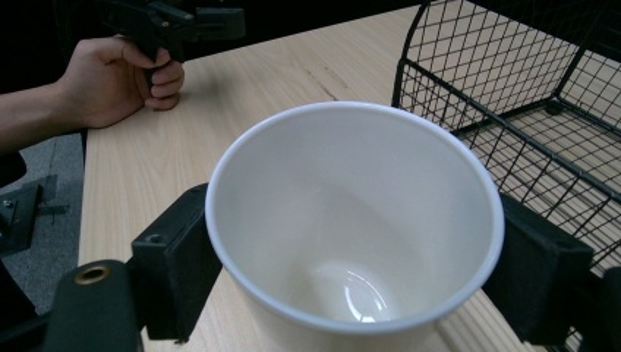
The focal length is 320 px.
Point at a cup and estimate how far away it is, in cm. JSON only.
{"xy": [352, 220], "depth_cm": 11.7}
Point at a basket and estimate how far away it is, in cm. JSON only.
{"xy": [514, 88], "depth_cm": 35.6}
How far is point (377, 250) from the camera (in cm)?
12.0
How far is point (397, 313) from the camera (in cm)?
11.4
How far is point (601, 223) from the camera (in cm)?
23.2
